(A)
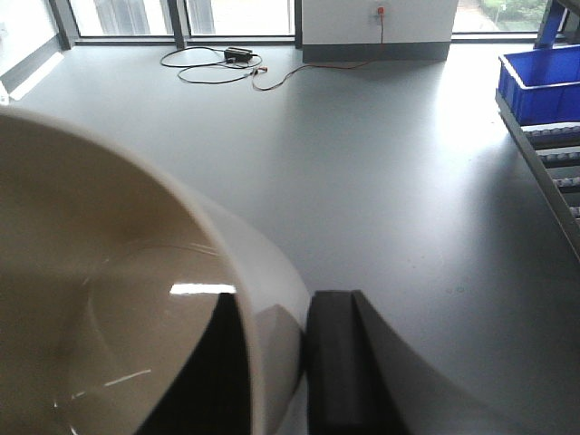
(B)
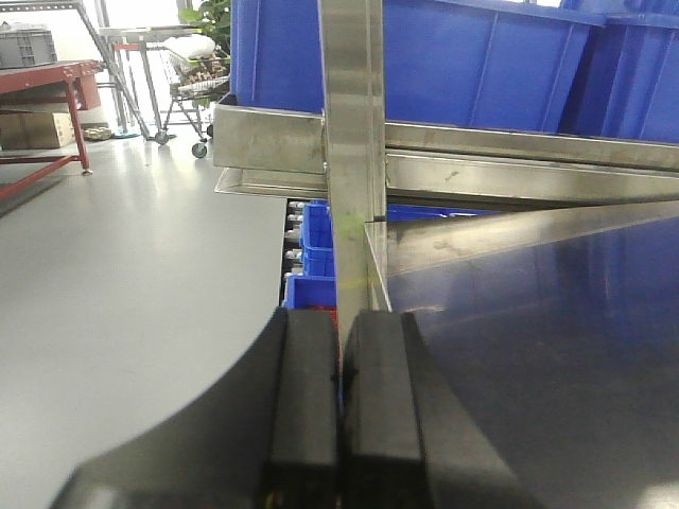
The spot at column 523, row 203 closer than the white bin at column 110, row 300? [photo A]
no
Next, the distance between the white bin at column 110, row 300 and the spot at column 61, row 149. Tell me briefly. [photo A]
It comes to 6.8 cm.
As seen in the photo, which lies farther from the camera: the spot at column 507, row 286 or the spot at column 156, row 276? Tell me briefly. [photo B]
The spot at column 156, row 276 is deeper.
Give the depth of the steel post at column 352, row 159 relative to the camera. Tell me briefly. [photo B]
It's about 54.6 cm away.
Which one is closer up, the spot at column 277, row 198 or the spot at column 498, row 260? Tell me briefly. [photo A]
The spot at column 498, row 260 is closer.
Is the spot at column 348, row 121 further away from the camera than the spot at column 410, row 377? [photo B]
yes
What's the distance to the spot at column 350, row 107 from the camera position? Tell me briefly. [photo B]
Close to 52.4 cm.
